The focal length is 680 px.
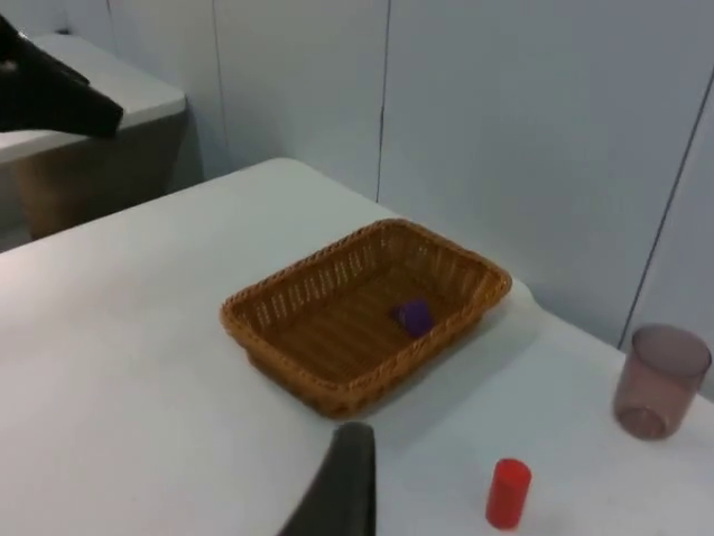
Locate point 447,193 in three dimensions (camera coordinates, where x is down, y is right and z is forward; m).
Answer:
(-0.102, 0.124, 0.938)

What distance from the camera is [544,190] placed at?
81.8 cm

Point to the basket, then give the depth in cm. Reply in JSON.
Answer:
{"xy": [290, 375], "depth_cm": 62.7}

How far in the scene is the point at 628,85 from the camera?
0.70m

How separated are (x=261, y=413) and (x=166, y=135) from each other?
87.7 cm

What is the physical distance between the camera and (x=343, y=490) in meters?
0.09

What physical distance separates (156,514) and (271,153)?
75.7 cm

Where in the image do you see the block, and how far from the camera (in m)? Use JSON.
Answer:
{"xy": [413, 316], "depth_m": 0.764}

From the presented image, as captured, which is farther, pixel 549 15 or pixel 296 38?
pixel 296 38

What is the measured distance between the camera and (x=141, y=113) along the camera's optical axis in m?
1.27

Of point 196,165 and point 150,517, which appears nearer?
point 150,517

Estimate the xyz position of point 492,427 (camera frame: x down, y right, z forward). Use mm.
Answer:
(157, 133, 669)

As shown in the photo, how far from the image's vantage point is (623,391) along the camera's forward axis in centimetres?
66.5

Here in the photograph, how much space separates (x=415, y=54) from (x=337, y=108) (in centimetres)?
18.5

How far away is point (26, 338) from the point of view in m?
0.75

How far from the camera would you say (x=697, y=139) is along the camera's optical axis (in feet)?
2.19

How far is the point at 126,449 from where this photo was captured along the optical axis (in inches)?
24.69

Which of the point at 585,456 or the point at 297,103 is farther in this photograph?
the point at 297,103

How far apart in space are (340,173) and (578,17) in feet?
1.54
